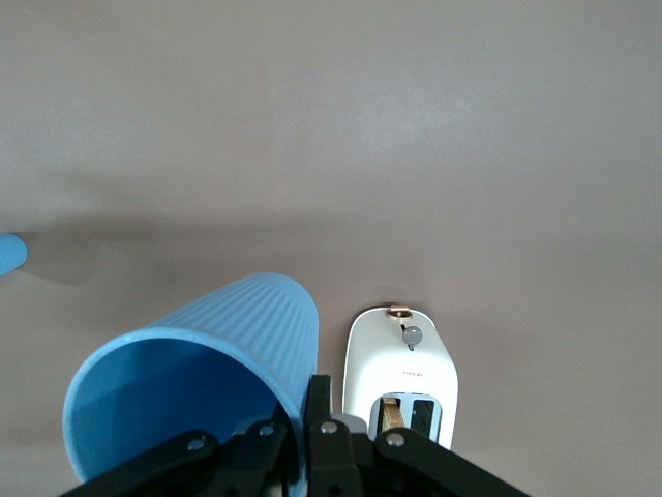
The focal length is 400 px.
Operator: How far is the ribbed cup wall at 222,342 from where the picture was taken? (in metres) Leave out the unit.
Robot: 0.121
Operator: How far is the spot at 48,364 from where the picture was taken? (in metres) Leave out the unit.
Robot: 0.674
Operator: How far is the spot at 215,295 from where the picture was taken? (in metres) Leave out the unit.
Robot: 0.168
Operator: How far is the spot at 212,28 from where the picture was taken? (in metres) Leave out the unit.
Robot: 0.548
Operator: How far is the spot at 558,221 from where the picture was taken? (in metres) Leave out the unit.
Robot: 0.599
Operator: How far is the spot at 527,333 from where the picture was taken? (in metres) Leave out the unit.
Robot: 0.642
